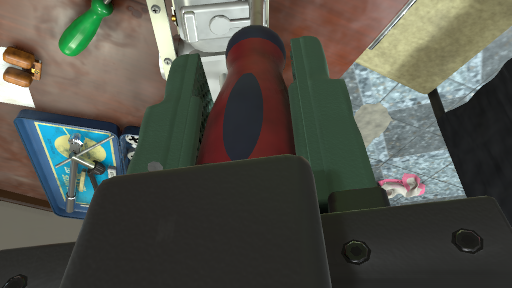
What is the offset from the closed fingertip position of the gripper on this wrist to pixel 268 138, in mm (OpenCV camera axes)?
(5, 24, -50)

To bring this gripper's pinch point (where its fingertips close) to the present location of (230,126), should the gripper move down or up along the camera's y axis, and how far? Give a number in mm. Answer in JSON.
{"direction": "down", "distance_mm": 21}

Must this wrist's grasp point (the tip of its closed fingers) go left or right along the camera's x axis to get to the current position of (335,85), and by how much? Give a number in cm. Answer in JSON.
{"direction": "right", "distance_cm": 2.5}

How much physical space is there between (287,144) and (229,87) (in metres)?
0.033

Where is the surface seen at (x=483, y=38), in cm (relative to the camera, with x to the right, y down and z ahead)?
(41.0, -19.0, 74.0)

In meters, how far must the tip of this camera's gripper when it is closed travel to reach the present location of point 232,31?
0.113

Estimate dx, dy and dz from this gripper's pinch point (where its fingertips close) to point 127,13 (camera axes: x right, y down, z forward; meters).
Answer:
(-0.130, -0.108, 0.265)

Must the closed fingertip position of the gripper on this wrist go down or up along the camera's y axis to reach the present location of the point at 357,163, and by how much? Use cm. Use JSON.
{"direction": "down", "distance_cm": 3.0}

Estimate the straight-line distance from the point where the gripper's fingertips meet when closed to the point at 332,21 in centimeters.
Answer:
28.8

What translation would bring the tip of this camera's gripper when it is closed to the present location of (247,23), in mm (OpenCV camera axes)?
(-3, -49, 96)

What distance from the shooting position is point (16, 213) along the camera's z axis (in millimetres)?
2080

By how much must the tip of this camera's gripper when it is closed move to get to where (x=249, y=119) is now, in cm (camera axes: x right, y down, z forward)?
(0.0, 1.9, -4.5)

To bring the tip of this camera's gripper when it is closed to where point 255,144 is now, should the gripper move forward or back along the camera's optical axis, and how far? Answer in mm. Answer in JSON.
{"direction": "back", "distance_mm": 53}

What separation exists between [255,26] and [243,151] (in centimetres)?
7.4

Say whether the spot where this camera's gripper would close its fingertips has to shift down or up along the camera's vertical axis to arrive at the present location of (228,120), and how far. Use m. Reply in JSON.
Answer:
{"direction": "down", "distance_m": 0.019}

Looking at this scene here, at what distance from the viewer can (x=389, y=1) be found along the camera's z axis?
1.291 ft

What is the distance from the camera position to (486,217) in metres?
0.069

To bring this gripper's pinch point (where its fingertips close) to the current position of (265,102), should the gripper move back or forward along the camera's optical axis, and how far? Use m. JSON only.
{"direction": "back", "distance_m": 0.037}

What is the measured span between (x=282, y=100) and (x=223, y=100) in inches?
0.70

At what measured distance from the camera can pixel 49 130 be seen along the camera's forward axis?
580 millimetres
